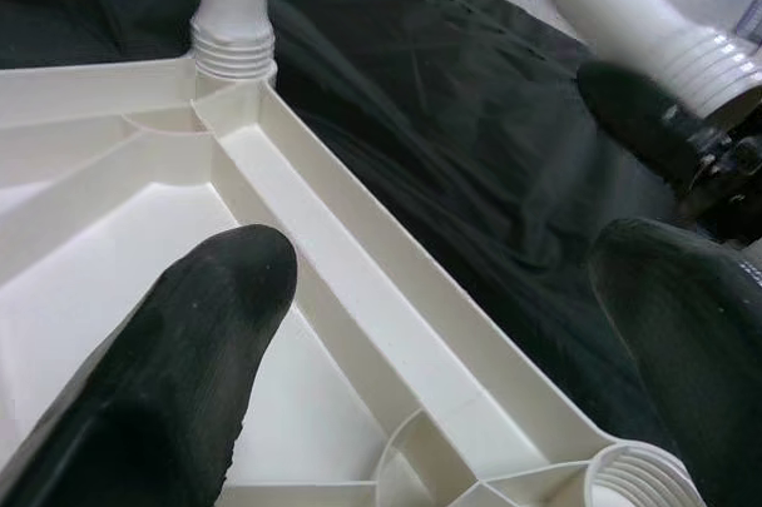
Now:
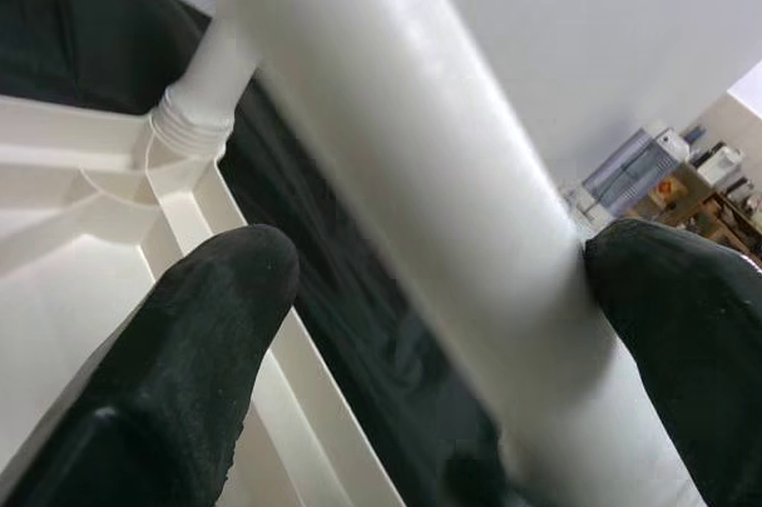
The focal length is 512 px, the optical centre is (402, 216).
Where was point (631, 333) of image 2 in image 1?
on the gripper
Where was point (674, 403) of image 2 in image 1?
on the gripper
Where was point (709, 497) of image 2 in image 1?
on the gripper
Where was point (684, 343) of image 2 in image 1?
on the gripper
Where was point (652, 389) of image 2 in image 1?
on the gripper
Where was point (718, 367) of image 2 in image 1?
on the gripper
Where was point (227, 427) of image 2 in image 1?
on the gripper
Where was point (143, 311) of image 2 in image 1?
on the gripper
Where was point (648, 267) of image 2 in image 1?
on the gripper
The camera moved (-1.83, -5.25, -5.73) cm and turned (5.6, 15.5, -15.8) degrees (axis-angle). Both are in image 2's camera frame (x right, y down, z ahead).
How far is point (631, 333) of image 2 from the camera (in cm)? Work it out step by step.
Same point in image 1: it moves with the camera, so can't triangulate
Estimated depth ≈ 8.0 cm
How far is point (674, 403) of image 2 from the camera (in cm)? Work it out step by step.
Same point in image 1: it moves with the camera, so can't triangulate
Estimated depth ≈ 7.2 cm
